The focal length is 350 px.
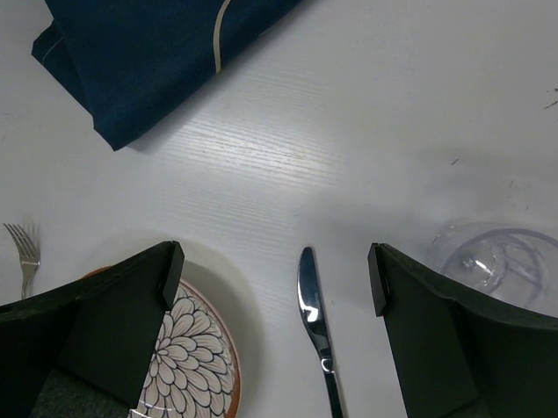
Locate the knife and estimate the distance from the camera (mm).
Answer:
(312, 314), 319 mm

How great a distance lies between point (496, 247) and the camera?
278 mm

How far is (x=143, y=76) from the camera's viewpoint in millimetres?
295

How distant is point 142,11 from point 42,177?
0.207 metres

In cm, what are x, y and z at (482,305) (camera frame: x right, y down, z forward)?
(4.9, 2.3, 8.0)

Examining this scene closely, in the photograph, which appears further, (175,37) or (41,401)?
(175,37)

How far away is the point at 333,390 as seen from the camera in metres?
0.323

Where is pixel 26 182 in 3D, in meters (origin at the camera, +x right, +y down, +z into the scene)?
(-0.275, -0.029, 0.378)

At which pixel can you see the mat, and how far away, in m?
[148,51], 0.295 m

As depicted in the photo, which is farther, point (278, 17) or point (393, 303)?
point (278, 17)

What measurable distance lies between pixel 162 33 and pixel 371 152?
20.5 centimetres

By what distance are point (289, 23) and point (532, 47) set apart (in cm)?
19.4

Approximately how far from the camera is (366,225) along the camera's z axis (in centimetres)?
29.9

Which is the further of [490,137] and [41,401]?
[490,137]

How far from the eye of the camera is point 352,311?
31.2cm

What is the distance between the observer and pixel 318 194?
1.006 feet

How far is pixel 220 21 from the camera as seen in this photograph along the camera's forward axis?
27.9 centimetres

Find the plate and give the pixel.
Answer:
(196,358)

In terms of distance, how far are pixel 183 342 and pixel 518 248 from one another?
31.8 centimetres

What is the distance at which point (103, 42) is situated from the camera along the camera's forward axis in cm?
31.1
